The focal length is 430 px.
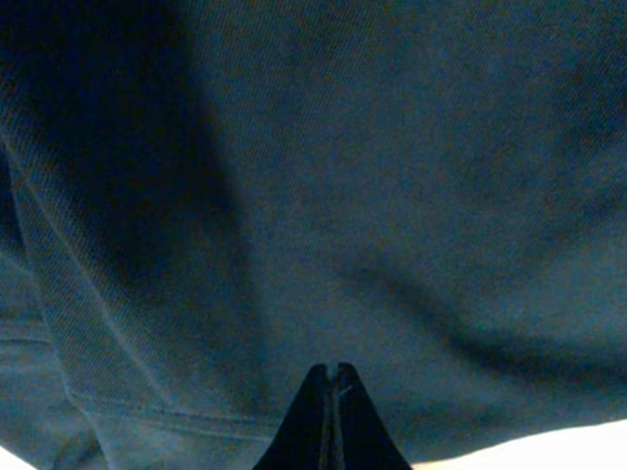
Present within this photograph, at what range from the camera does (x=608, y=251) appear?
0.126m

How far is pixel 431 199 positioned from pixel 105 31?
0.327 feet

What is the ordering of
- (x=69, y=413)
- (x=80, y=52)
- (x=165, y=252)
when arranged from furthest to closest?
(x=69, y=413) > (x=165, y=252) > (x=80, y=52)

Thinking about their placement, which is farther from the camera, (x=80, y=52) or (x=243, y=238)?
(x=243, y=238)

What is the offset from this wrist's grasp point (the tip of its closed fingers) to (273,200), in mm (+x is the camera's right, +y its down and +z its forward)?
(-17, -45, 37)

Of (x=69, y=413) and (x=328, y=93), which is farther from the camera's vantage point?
(x=69, y=413)

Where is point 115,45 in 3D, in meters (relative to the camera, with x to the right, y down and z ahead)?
(-0.051, -0.049, 0.113)

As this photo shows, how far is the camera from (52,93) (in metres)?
0.112

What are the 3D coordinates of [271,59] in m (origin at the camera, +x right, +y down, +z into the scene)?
(-0.011, -0.045, 0.110)

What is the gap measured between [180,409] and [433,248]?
11.0 cm

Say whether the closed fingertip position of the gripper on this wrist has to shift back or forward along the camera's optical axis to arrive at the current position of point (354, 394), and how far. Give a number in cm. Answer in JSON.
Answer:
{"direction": "back", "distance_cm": 2.0}

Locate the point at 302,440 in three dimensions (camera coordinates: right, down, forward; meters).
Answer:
(-0.002, 0.030, 0.062)

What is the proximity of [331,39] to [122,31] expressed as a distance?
0.054m

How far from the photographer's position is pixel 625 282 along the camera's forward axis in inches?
5.12

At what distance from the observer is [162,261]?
0.137m

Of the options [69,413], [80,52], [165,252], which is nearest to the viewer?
[80,52]

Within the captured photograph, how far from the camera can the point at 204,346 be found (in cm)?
15.1

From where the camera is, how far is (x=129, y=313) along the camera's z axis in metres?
0.139

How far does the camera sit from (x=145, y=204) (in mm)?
131

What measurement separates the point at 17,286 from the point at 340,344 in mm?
117

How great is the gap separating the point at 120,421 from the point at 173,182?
9.9 centimetres

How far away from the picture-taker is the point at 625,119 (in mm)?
110

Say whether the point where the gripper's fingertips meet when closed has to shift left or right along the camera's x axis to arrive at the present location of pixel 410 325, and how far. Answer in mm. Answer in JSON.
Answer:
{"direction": "right", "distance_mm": 30}

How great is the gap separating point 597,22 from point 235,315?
0.136m

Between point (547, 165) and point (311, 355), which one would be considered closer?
point (547, 165)

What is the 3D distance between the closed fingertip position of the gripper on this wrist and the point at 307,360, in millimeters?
64

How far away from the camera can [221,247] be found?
0.141m
